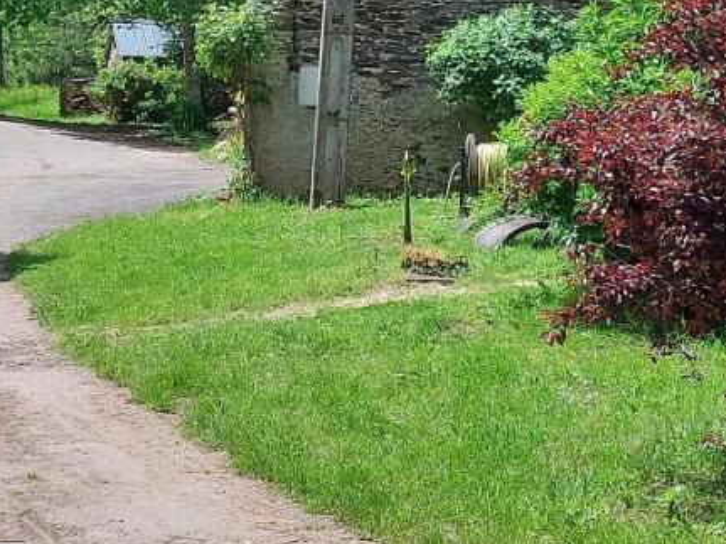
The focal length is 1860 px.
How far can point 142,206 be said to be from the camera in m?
25.0

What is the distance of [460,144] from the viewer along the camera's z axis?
2469cm

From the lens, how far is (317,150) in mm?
22966

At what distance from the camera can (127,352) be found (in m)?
13.2

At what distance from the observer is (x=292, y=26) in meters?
24.9

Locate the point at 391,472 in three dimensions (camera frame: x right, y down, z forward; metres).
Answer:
(0.14, 1.00, 9.43)

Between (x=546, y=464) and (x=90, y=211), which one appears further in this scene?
(x=90, y=211)

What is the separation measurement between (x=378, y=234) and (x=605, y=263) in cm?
1035

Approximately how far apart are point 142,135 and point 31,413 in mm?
29138

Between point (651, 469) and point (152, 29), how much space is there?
54.8 m

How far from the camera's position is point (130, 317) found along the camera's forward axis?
1486cm

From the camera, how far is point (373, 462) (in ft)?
31.7

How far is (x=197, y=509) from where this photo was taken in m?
9.11

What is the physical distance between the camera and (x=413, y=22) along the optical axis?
24.8 meters

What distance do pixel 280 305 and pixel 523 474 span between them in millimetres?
6054

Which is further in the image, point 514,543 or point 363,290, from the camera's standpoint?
point 363,290

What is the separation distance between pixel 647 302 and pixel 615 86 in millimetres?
5844

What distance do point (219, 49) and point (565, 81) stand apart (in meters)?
8.58

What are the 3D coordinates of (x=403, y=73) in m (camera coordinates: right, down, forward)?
(0.54, -2.68, 24.95)

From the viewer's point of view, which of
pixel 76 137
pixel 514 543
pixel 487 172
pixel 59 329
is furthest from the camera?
pixel 76 137

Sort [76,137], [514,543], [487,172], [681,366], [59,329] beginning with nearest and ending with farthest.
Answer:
[514,543] → [681,366] → [59,329] → [487,172] → [76,137]

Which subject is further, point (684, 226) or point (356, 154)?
point (356, 154)

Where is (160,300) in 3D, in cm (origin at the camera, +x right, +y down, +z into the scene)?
(-167, 23, 1541)
